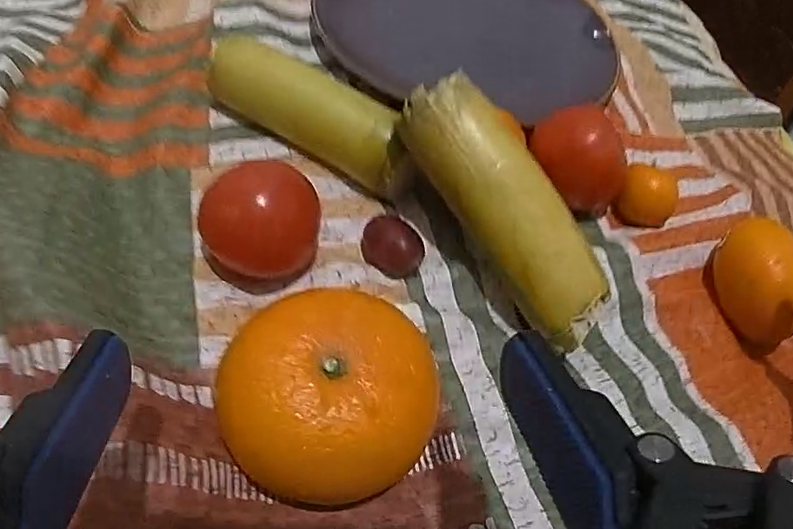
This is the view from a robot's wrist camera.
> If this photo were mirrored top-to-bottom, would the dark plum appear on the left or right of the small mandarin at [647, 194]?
left
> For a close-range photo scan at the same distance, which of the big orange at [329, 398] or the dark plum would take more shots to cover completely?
the big orange
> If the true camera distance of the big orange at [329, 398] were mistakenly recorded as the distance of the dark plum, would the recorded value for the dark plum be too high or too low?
too low
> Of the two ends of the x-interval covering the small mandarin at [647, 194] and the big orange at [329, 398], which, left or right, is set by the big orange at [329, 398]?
left
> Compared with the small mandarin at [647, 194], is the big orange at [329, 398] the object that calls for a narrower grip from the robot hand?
no
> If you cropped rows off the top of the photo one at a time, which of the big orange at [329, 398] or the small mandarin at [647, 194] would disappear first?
the small mandarin
